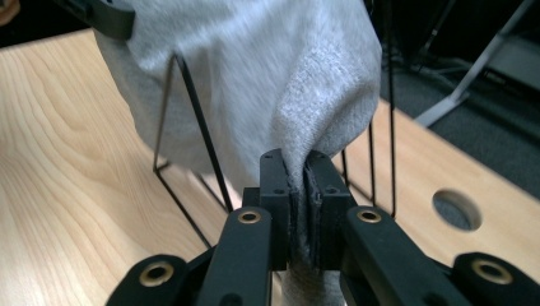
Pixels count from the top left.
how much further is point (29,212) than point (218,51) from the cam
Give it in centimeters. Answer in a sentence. Point (29,212) is more remote from the camera than point (218,51) by 9.5 centimetres.
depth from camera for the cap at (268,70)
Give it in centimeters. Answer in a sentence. The distance between the lens and the cap at (268,70) is 14.9 centimetres.
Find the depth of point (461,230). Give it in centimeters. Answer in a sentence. The estimated depth of point (461,230) from the camera is 27.6 centimetres.
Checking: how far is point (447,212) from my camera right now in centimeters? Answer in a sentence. The depth of point (447,212) is 29.2 centimetres.
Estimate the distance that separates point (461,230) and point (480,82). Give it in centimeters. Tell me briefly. Straight-line distance, point (461,230) to point (480,82): 182.0 centimetres.
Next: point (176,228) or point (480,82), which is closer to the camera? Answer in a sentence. The nearer to the camera, of point (176,228) and point (480,82), is point (176,228).
